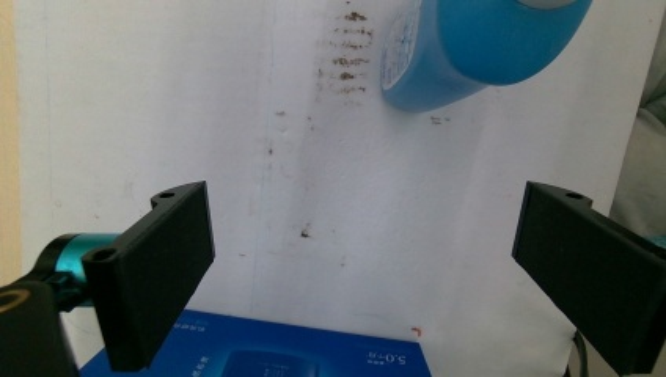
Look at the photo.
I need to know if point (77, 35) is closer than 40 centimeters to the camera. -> Yes
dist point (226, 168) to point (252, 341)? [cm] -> 14.2
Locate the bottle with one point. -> (478, 47)
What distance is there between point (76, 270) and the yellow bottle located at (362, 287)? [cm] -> Yellow bottle not found
